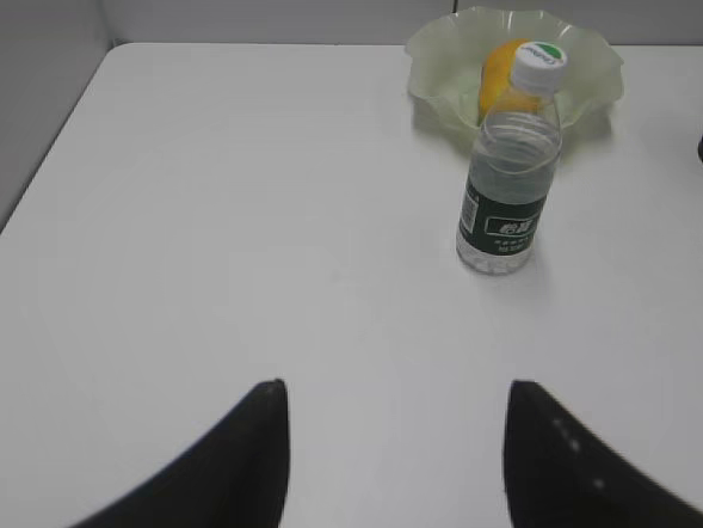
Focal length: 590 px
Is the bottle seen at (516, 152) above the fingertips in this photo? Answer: yes
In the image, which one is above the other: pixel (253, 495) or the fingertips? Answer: the fingertips
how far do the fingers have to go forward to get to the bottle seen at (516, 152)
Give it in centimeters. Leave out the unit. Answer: 27.4
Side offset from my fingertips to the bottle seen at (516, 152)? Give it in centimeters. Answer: 8.0 to the right
